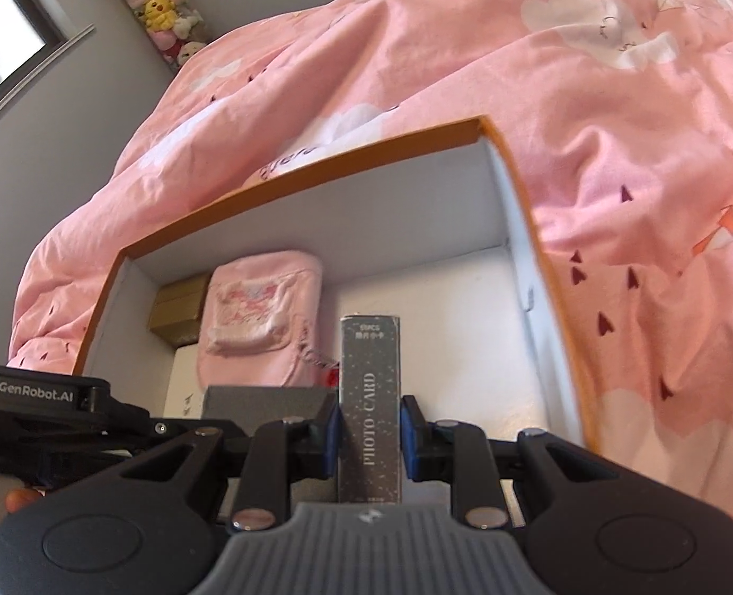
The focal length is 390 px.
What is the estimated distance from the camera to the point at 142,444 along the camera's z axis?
0.138 metres

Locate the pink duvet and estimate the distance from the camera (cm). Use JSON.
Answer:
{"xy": [615, 165], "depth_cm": 23.6}

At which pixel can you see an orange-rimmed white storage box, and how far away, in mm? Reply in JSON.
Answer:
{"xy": [377, 210], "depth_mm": 255}

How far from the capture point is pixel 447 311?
27.2 centimetres

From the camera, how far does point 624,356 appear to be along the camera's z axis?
192 mm

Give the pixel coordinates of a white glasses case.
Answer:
[186, 377]

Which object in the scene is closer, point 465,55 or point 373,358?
point 373,358

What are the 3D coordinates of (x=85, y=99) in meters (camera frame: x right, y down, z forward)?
(-1.150, -0.822, 1.165)

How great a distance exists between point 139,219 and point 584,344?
45.2 cm

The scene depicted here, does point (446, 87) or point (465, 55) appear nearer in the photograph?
point (446, 87)

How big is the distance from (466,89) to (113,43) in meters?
1.840

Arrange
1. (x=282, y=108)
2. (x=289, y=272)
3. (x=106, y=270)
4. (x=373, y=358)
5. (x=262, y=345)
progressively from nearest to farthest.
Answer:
(x=373, y=358) < (x=262, y=345) < (x=289, y=272) < (x=282, y=108) < (x=106, y=270)

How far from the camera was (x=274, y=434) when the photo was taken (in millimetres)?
86

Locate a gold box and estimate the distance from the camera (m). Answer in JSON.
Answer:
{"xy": [179, 308], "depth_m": 0.292}

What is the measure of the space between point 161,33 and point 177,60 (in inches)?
7.01

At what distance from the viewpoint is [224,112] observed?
1.241 ft

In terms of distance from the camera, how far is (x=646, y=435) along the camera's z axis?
0.175 m

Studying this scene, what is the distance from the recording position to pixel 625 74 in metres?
0.276

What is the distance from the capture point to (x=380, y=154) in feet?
0.723

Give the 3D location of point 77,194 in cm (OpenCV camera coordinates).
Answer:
(-110.3, -40.4, 118.1)

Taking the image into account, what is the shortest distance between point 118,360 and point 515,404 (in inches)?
11.17

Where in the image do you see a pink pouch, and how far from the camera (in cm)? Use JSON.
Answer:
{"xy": [261, 318], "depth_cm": 25.7}
